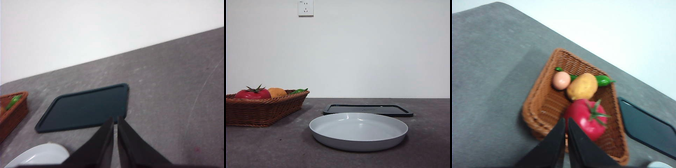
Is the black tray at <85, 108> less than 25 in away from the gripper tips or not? yes
